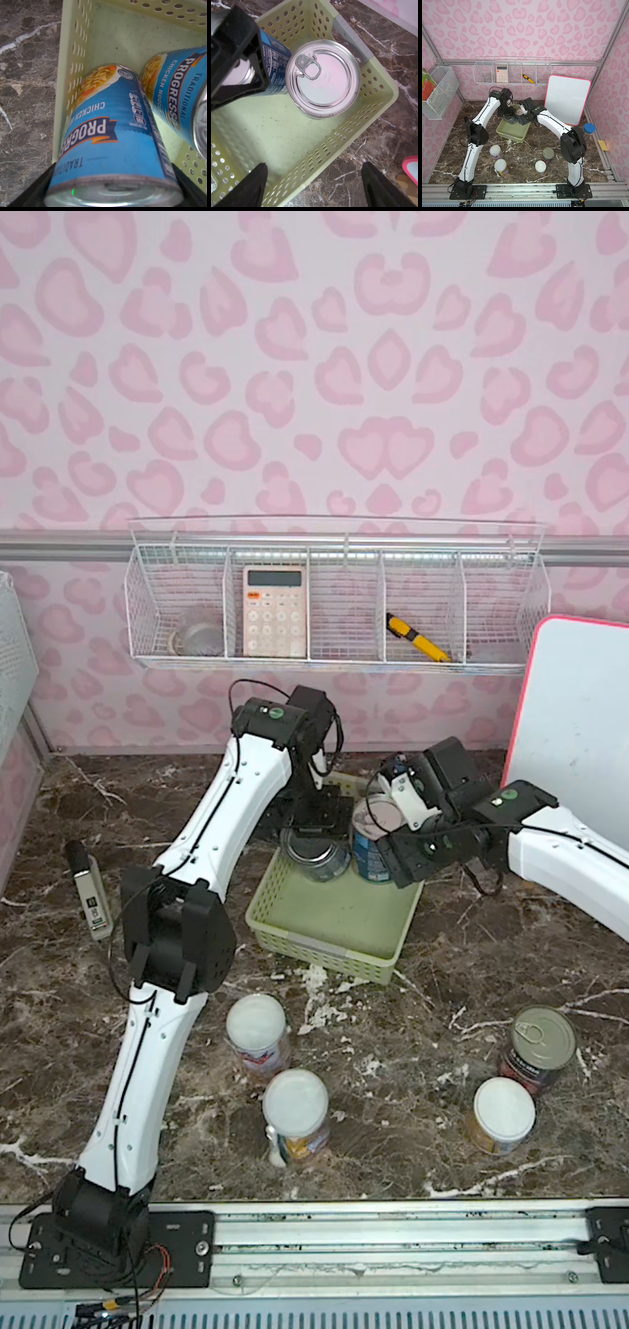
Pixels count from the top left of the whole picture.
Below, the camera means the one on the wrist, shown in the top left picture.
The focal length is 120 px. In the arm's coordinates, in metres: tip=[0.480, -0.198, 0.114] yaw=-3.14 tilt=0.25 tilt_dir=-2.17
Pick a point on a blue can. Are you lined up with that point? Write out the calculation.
Blue can: at (109, 125)
Spot straight below the gripper: (105, 120)
Error right in the image ~ -0.004 m
Error up in the image ~ 0.042 m, after correcting for the viewing angle (in raw pixels, the point is below the landing spot)
Image right, in the arm's axes = (cos(yaw), sin(yaw)) = (cos(-3.14), sin(-3.14)) = (-1.000, -0.002)
Image up, in the arm's axes = (-sin(yaw), cos(yaw)) = (0.002, -1.000)
Move = error right * image right + error up * image up = -0.004 * (-1.000, -0.002) + 0.042 * (0.002, -1.000) = (0.004, -0.042) m
Goal = tip + move = (0.480, -0.198) + (0.004, -0.042) = (0.484, -0.240) m
Distance to move = sqrt(0.004**2 + (-0.042)**2) = 0.042 m
Lined up (within 0.02 m)? 0.042 >= 0.02, so no
